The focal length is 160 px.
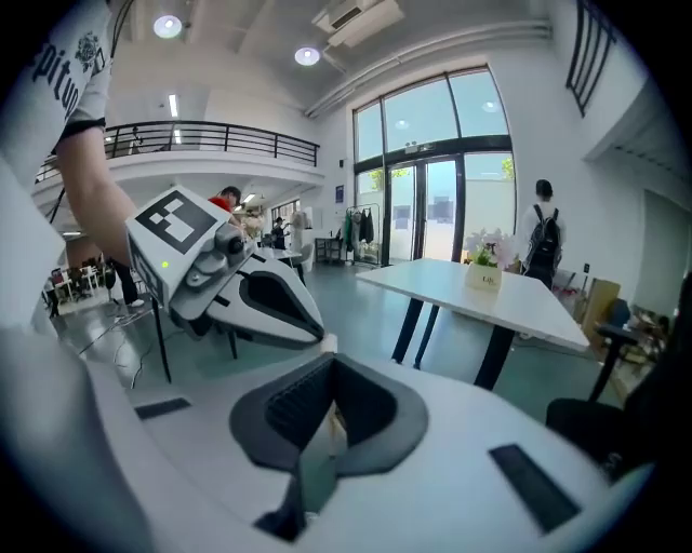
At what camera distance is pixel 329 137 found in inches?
157.55

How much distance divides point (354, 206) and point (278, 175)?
7.217ft

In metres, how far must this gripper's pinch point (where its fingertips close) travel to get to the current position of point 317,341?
0.039

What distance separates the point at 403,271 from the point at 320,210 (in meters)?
4.762

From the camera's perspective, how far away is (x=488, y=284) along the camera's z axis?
1.349ft

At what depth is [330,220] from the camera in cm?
471.1

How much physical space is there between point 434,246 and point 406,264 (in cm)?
289.1

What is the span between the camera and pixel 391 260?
3.977 m

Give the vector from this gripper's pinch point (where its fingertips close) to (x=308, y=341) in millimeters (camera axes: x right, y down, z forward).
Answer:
(-18, 6, 29)

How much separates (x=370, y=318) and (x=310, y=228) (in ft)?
13.092

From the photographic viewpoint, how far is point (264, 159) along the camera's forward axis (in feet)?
11.041

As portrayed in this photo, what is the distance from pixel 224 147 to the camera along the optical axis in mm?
2795

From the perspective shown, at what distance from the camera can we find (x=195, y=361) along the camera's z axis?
970 mm

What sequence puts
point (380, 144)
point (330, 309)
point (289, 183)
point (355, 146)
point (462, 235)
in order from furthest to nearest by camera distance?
point (289, 183) > point (355, 146) > point (380, 144) > point (462, 235) > point (330, 309)

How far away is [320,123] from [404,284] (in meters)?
6.084

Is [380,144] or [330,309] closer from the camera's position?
[330,309]

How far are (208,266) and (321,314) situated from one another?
70.87 inches

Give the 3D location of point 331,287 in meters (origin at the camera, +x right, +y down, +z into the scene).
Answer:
(-0.108, 0.226, 2.751)

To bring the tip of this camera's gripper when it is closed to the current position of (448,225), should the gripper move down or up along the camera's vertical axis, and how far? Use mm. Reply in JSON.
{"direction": "up", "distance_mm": 1044}

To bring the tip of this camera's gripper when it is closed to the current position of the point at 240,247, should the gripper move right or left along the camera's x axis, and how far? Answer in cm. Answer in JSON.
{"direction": "left", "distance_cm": 8.5}

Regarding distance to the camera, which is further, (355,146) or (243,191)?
(243,191)

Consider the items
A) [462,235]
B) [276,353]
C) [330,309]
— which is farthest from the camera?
[462,235]

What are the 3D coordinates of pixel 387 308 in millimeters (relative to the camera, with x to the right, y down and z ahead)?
(638, 434, 2009)

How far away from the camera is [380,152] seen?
11.191 ft

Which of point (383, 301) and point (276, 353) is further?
point (383, 301)

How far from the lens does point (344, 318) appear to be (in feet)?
5.850

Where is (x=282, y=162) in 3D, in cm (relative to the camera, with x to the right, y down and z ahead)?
(-144.7, -296.2, 368.5)
